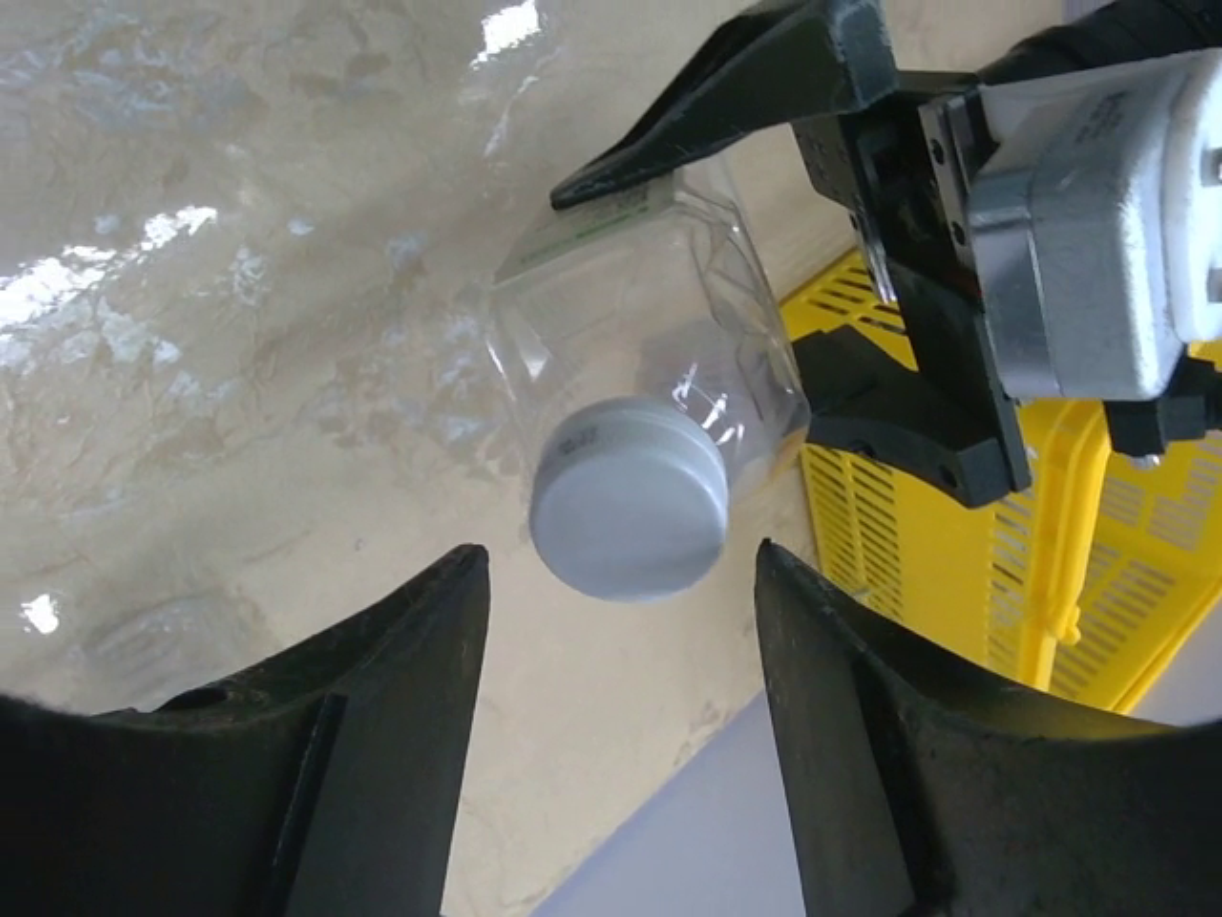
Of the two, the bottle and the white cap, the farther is the bottle.
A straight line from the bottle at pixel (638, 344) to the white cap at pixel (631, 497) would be 5.5 centimeters long.
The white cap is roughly 3.8 centimeters across.
